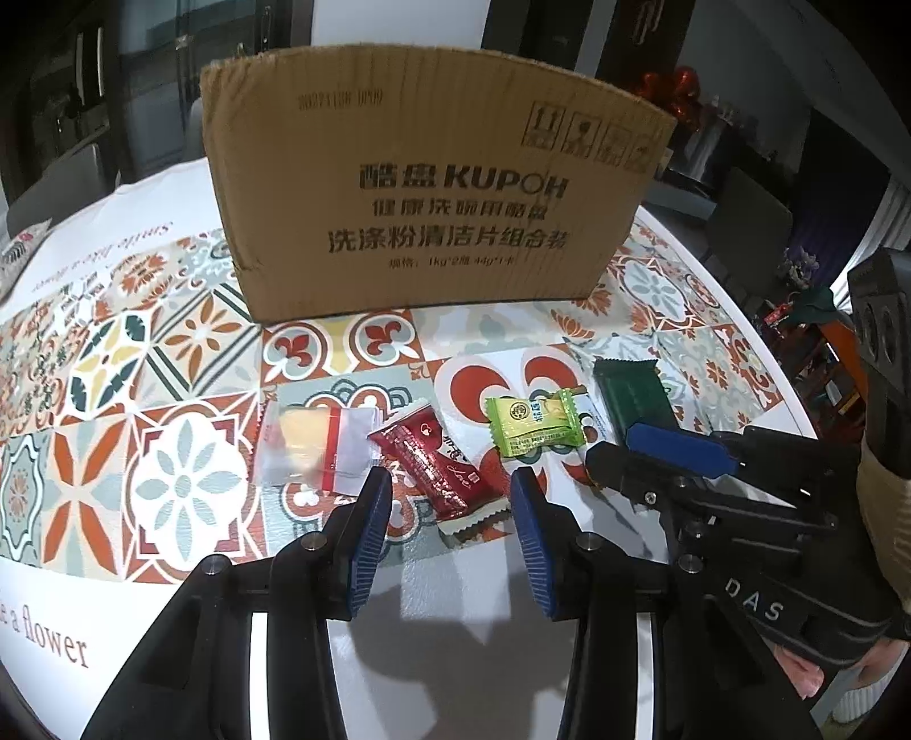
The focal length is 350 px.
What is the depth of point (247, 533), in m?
0.125
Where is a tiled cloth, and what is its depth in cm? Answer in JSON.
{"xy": [175, 407], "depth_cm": 15.0}
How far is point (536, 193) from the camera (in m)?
0.154
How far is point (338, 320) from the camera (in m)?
0.198
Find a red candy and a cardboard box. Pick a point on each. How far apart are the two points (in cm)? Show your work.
Red candy: at (460, 497), depth ≈ 13.3 cm
Cardboard box: at (374, 176), depth ≈ 12.8 cm
Offset in the image plane ≈ 13.9 cm
Depth offset = 13.3 - 12.8 = 0.5 cm
Total distance = √(offset in the image plane² + depth offset²) = √(13.9² + 0.5²) = 13.9 cm
